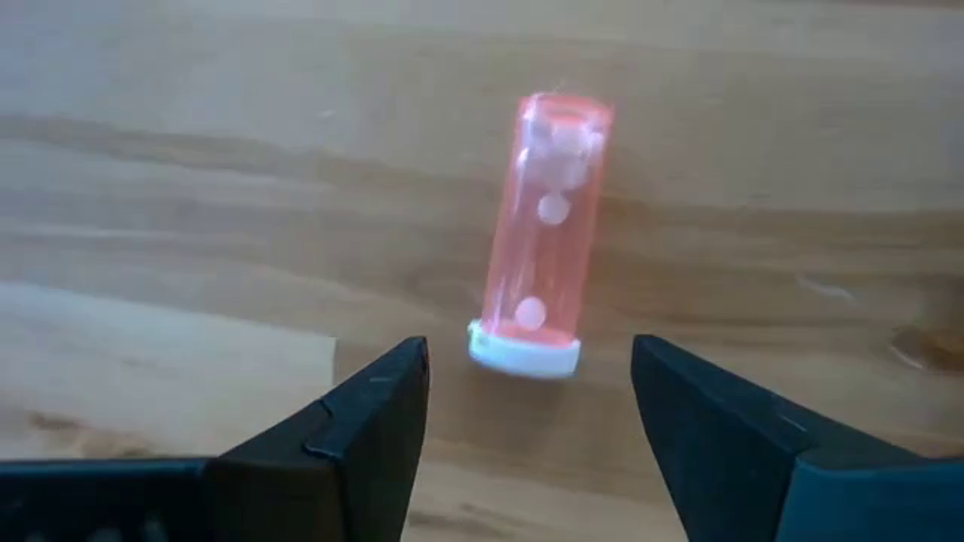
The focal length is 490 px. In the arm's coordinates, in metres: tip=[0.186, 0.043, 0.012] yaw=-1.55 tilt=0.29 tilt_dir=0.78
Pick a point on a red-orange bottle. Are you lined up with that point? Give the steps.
Red-orange bottle: pixel (538, 234)
Where the gripper would land: (545, 337)
Offset right in the image ≈ -0.003 m
Offset up in the image ≈ 0.025 m
Image right, in the arm's axes = (cos(yaw), sin(yaw)) = (cos(-1.55), sin(-1.55)) = (0.021, -1.000)
Image up, in the arm's axes = (-sin(yaw), cos(yaw)) = (1.000, 0.021)
Move = offset right · image right + offset up · image up = -0.003 · (0.021, -1.000) + 0.025 · (1.000, 0.021) = (0.025, 0.004) m
Target = tip + move = (0.186, 0.043) + (0.025, 0.004) = (0.211, 0.047) m
Distance to move = √(0.025² + 0.004²) = 0.025 m
Lined up (within 0.02 m)? 0.025 ≥ 0.02, so no
